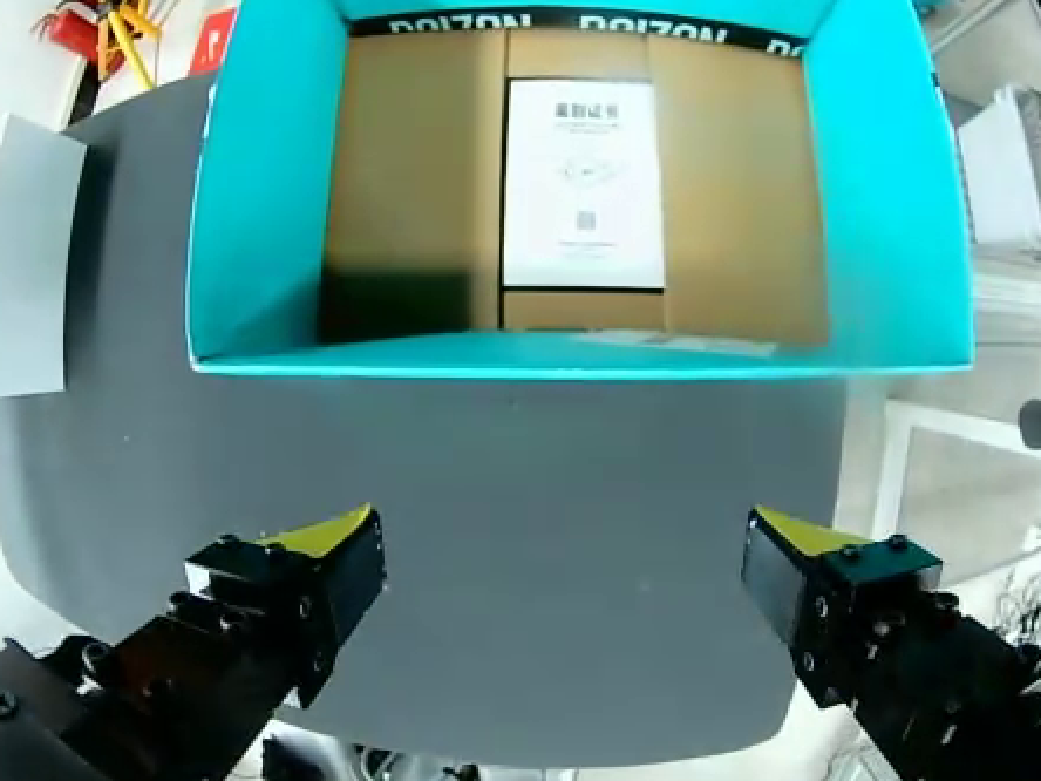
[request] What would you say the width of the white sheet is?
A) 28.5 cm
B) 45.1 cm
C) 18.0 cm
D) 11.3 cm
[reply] D
